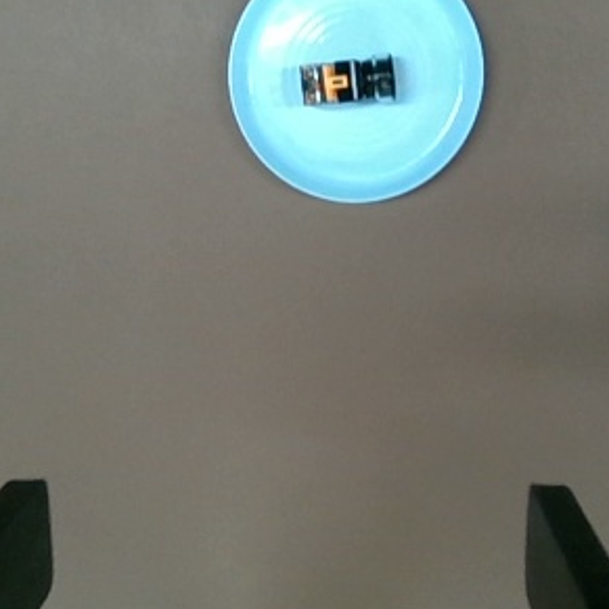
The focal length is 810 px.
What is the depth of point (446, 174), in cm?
61.2
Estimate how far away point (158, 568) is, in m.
0.689
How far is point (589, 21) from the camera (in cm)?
58.4
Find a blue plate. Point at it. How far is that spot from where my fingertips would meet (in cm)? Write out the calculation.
Where the fingertips would meet: pixel (288, 529), depth ~ 16.4 cm
Blue plate: pixel (344, 3), depth ~ 58.9 cm
Ahead = object depth - fingertip depth = 58.9 - 16.4 = 42.5 cm
Right of the fingertips ~ 1.4 cm
Down from the fingertips ~ -22.1 cm
Distance = sqrt(ahead**2 + right**2 + down**2) = sqrt(42.5**2 + 1.4**2 + (-22.1)**2) = 47.9 cm
